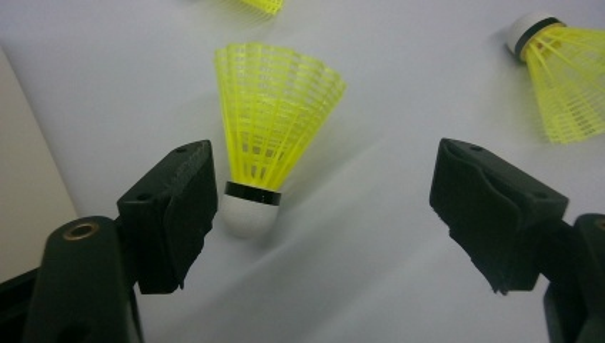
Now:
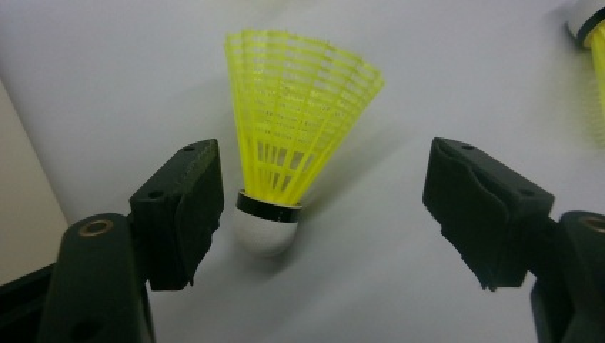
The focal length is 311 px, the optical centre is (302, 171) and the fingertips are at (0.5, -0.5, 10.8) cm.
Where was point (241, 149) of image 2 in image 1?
[228, 142]
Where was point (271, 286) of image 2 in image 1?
[256, 269]
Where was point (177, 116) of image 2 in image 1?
[174, 125]
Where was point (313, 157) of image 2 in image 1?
[288, 147]
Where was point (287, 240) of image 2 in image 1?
[270, 222]
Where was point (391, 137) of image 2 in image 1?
[360, 138]
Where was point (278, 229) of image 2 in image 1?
[262, 210]
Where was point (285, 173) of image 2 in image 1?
[265, 161]
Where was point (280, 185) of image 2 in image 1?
[261, 171]
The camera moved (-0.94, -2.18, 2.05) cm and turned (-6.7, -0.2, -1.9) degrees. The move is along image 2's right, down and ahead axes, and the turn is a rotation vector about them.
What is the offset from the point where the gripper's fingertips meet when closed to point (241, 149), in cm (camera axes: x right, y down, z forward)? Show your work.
Match in image 1: (228, 142)
Lens distortion: small
Without the rotation = (228, 142) rotated by (6.7, 0.2, 1.9) degrees = (229, 102)
Disparity in y = 102 - 149 = -47 px
Pixels from centre = 102 - 171 = -69 px
Depth = (focal length · move down - pixels from centre · move ahead) / disparity = (311 · (-2.18) - (-69) · 2.05) / (-47) = (-677.98 - (-141.45)) / (-47) = -536.53 / (-47) = 11.4 cm
Right of the camera = (x - centre x) · depth / focal length = (241 - 302) · 11.4 / 311 = -2.2 cm
Down from the camera = (y - centre y) · depth / focal length = (149 - 171) · 11.4 / 311 = -0.8 cm
Offset = (right, down, depth) - fingertips = (-2.2, -0.8, 11.4) - (0.5, -0.5, 10.8) = (-2.7, -0.3, 0.6) cm
Would the fingertips close on that exact spot? maybe
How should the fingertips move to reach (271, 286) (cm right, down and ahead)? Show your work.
Match in image 1: (256, 269)
Lens distortion: small
Without the rotation = (256, 269) rotated by (6.7, 0.2, 1.9) degrees = (256, 229)
Disparity in y = 229 - 286 = -57 px
Pixels from centre = 229 - 171 = 58 px
Depth = (focal length · move down - pixels from centre · move ahead) / disparity = (311 · (-2.18) - 58 · 2.05) / (-57) = (-677.98 - 118.9) / (-57) = -796.88 / (-57) = 14.0 cm
Right of the camera = (x - centre x) · depth / focal length = (271 - 302) · 14.0 / 311 = -1.4 cm
Down from the camera = (y - centre y) · depth / focal length = (286 - 171) · 14.0 / 311 = 5.2 cm
Offset = (right, down, depth) - fingertips = (-1.4, 5.2, 14.0) - (0.5, -0.5, 10.8) = (-1.9, 5.7, 3.2) cm
Would the fingertips close on that exact spot? no
